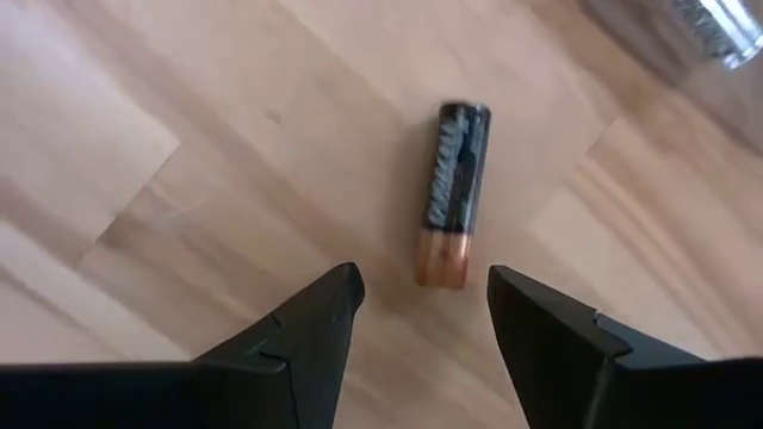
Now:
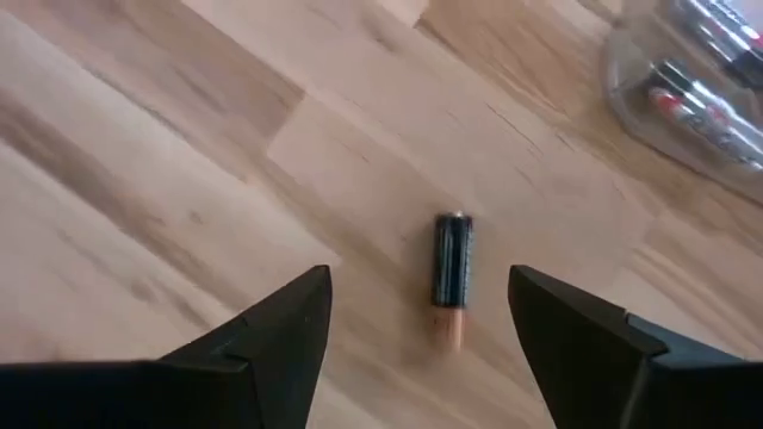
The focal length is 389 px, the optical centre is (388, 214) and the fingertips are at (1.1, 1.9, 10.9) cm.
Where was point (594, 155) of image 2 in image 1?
[543, 32]
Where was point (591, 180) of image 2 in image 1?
[536, 67]
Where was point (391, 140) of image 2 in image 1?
out of view
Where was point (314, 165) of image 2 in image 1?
out of view
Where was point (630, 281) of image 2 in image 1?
[567, 207]
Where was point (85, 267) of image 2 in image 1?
out of view
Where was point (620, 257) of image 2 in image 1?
[560, 175]
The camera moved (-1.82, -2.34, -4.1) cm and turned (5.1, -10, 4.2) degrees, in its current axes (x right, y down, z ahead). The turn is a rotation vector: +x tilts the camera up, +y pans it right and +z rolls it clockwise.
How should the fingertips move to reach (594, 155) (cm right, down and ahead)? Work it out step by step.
Match in image 1: (543, 32)
Lens distortion: small
Without the rotation = (543, 32) rotated by (-5.1, 10, -4.2) degrees = (606, 45)
Shift in y = 45 − 155 = -110 px
Pixels from centre = 45 − 214 = -169 px
Depth = (focal length × move down − pixels from centre × move ahead) ÷ shift = (389 × (-2.34) − (-169) × (-4.1)) ÷ (-110) = (-910.26 − 692.9) ÷ (-110) = -1603.16 ÷ (-110) = 14.6 cm
Right of the camera = (x − centre x) × depth ÷ focal length = (594 − 388) × 14.6 ÷ 389 = 7.7 cm
Down from the camera = (y − centre y) × depth ÷ focal length = (155 − 214) × 14.6 ÷ 389 = -2.2 cm
Offset = (right, down, depth) − fingertips = (7.7, -2.2, 14.6) − (1.1, 1.9, 10.9) = (6.6, -4.1, 3.7) cm
If I closed now, would that point be between the fingertips? no
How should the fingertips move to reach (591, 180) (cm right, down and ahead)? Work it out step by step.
Match in image 1: (536, 67)
Lens distortion: small
Without the rotation = (536, 67) rotated by (-5.1, 10, -4.2) degrees = (603, 82)
Shift in y = 82 − 180 = -98 px
Pixels from centre = 82 − 214 = -132 px
Depth = (focal length × move down − pixels from centre × move ahead) ÷ shift = (389 × (-2.34) − (-132) × (-4.1)) ÷ (-98) = (-910.26 − 541.2) ÷ (-98) = -1451.46 ÷ (-98) = 14.8 cm
Right of the camera = (x − centre x) × depth ÷ focal length = (591 − 388) × 14.8 ÷ 389 = 7.7 cm
Down from the camera = (y − centre y) × depth ÷ focal length = (180 − 214) × 14.8 ÷ 389 = -1.3 cm
Offset = (right, down, depth) − fingertips = (7.7, -1.3, 14.8) − (1.1, 1.9, 10.9) = (6.6, -3.2, 3.9) cm
If I closed now, would that point be between the fingertips? no
